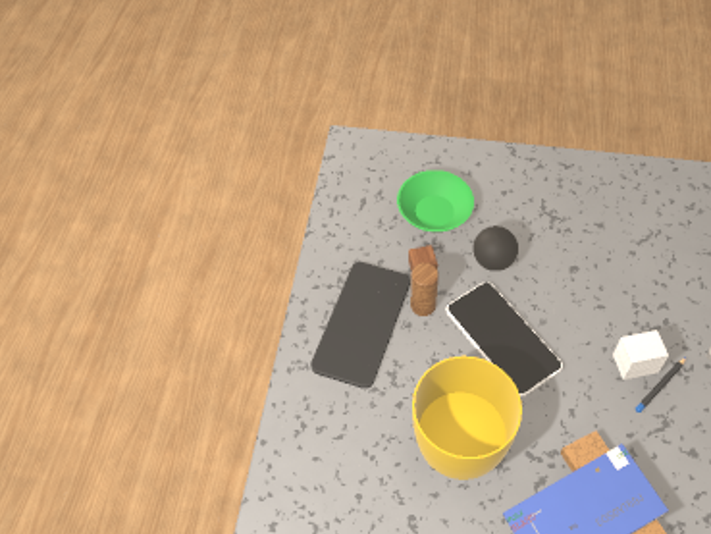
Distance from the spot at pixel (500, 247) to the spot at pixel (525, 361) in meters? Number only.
0.140

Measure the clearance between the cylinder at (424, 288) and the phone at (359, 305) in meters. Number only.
0.009

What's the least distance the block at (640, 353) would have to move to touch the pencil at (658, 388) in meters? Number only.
0.007

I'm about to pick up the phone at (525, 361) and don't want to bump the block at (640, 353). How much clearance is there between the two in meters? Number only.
0.064

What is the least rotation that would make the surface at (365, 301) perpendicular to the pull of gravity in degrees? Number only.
0

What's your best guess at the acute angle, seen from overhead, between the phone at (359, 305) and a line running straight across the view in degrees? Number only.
70

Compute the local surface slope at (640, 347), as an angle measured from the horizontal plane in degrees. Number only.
1

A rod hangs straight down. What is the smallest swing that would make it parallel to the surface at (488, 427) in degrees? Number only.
90

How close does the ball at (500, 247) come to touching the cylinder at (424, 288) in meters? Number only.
0.069

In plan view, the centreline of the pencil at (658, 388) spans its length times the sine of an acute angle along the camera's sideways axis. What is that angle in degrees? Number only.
51

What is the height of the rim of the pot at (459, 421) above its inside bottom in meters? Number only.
0.077

